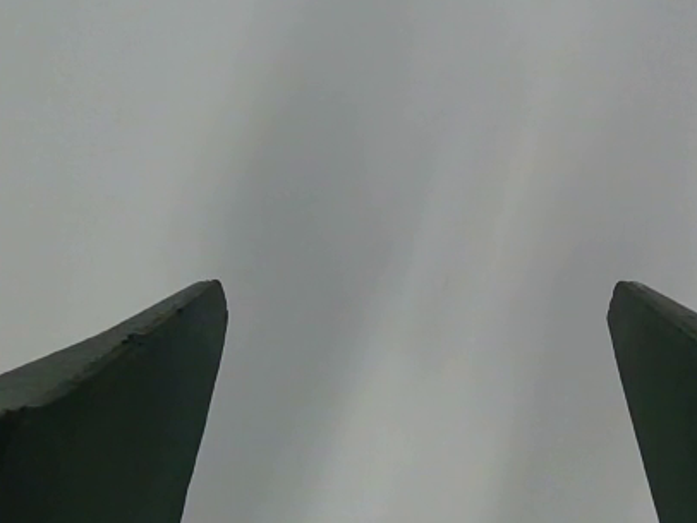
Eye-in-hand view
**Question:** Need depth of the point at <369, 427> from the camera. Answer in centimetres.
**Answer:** 43.4 cm

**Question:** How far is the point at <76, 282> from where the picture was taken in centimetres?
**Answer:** 45.1 cm

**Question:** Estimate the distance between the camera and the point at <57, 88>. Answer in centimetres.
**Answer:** 47.5 cm

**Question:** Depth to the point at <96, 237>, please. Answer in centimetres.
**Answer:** 45.6 cm

